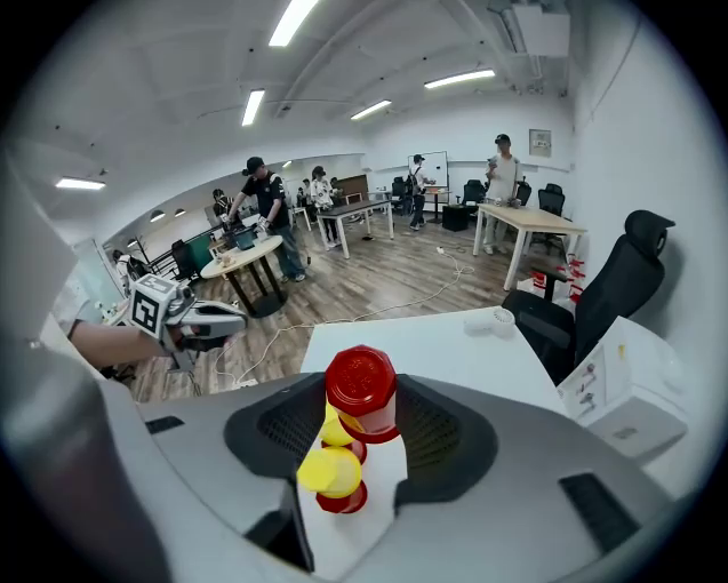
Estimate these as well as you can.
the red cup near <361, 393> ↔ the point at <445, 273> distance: 88.3 inches
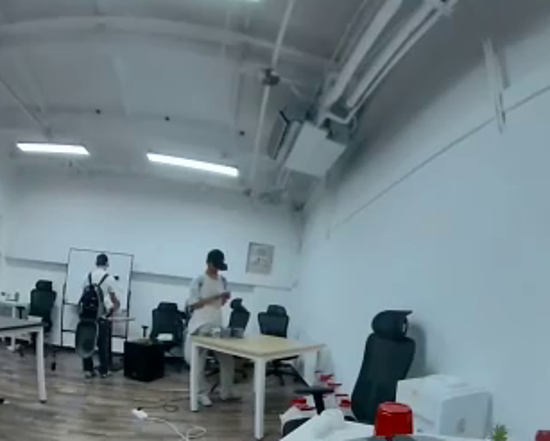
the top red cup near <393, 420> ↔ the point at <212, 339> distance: 103.2 inches
